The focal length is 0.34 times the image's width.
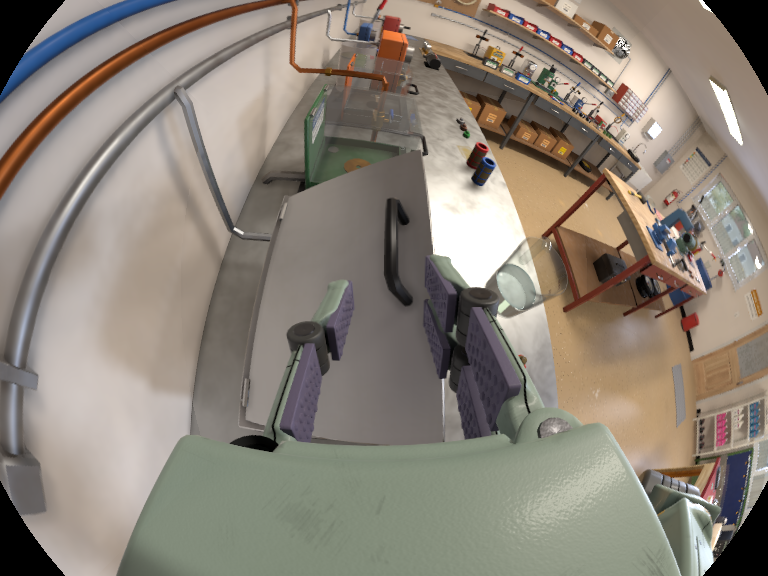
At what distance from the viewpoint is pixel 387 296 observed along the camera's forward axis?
21.0 centimetres

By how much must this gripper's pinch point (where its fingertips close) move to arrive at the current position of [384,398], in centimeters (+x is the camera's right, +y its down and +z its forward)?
(-0.2, 6.9, 4.6)

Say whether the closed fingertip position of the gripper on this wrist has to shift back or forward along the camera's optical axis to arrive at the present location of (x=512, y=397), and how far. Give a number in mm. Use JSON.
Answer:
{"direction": "back", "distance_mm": 79}

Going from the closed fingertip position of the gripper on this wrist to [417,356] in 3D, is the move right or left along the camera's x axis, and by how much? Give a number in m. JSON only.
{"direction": "right", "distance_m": 0.021}

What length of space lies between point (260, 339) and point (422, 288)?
17.8cm

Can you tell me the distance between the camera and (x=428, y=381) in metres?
0.169

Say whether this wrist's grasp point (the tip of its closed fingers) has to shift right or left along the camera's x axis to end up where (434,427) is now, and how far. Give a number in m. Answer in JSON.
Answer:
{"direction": "right", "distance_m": 0.031}

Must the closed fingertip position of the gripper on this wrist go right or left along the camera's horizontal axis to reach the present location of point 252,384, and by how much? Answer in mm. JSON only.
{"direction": "left", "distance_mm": 139}

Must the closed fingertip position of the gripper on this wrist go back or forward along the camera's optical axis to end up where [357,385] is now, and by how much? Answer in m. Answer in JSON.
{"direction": "forward", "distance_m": 0.058}

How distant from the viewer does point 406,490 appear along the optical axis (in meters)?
0.028

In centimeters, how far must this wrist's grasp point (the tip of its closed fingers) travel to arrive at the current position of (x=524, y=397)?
8.7

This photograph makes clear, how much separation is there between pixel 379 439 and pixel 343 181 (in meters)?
0.285

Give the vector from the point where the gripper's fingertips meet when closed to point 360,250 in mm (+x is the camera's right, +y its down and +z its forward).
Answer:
(-25, -46, 113)

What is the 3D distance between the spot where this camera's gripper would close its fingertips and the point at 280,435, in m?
0.085

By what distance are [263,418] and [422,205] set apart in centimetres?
25.6

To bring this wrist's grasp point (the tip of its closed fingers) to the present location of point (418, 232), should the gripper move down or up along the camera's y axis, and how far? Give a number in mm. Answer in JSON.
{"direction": "up", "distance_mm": 60}

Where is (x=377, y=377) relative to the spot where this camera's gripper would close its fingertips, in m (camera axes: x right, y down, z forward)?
(-0.008, 0.056, 0.055)

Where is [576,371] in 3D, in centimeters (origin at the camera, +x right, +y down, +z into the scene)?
(146.1, 63.4, 151.5)

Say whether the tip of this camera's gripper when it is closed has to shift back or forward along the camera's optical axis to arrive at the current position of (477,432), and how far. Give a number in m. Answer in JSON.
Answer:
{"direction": "back", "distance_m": 0.063}

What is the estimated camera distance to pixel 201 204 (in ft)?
1.064
